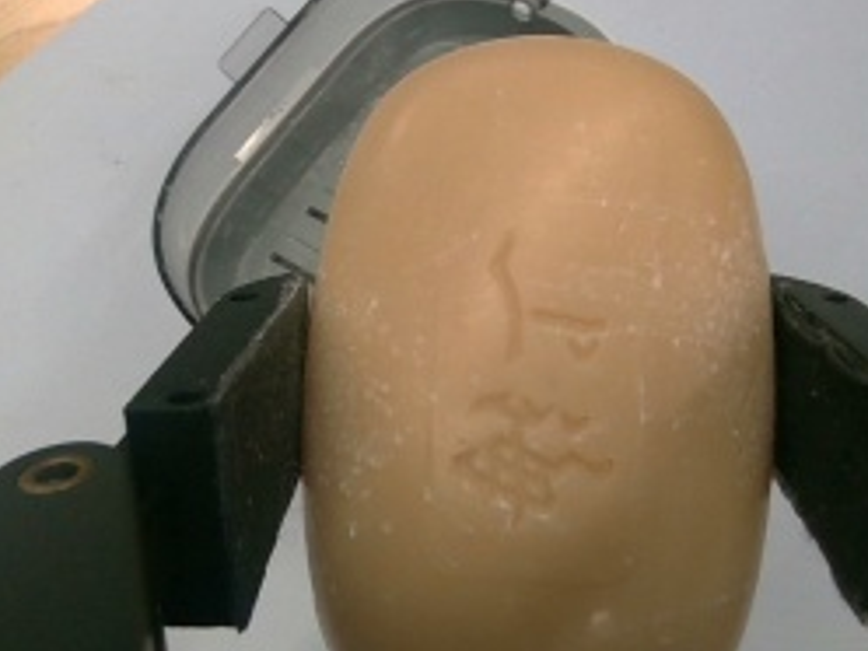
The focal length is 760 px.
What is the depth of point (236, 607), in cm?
7.5
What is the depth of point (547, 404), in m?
0.075
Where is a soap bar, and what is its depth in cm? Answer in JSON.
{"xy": [537, 421], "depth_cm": 7.5}
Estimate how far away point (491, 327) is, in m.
0.076
